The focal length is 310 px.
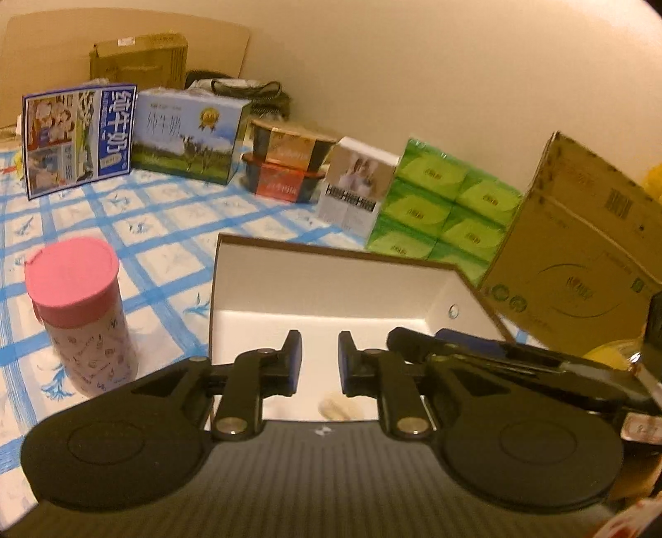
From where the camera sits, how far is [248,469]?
4.5 cm

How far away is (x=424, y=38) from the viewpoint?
927 mm

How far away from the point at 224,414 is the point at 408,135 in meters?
1.248

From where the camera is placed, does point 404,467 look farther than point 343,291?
No

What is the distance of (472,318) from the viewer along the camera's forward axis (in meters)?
0.396

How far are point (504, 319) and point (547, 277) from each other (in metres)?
0.130

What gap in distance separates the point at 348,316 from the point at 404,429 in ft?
1.288

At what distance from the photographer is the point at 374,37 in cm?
104.0

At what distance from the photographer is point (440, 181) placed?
1.832 ft

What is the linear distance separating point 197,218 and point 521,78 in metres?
1.119

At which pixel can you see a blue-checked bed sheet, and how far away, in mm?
(157, 232), 482 mm

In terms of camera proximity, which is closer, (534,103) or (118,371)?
(118,371)

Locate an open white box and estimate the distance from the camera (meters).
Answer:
(314, 286), 0.394 meters

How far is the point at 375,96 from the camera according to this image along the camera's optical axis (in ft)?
3.755

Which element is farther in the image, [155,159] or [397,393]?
[155,159]

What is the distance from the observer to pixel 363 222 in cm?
67.0

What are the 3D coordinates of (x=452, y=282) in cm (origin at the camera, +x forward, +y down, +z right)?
(44.3, 3.0, 19.6)

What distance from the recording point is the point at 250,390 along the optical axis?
0.074 m

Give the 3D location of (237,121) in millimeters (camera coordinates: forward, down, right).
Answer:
(631, -321, -196)
